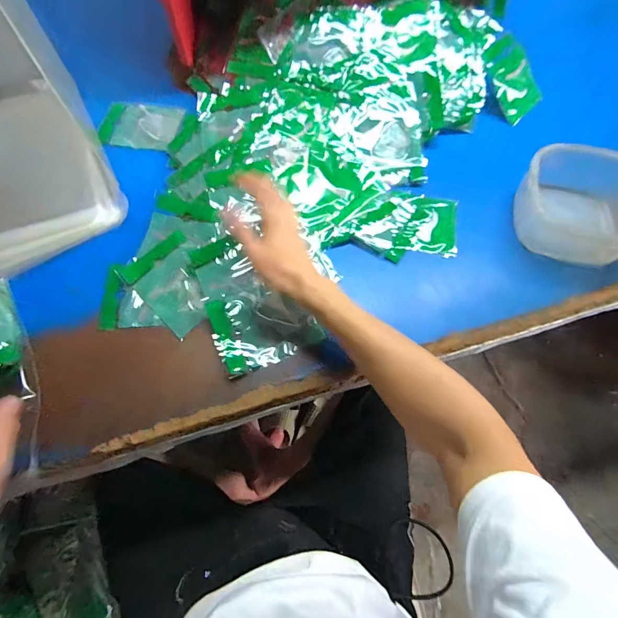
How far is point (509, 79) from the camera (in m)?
0.613
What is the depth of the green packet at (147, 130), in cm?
60.0
